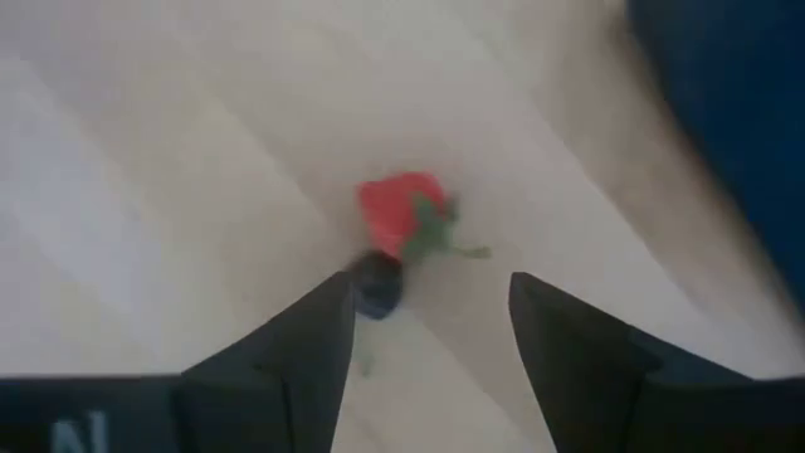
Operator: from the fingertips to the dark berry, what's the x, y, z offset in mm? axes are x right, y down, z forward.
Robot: [-19, 3, 39]
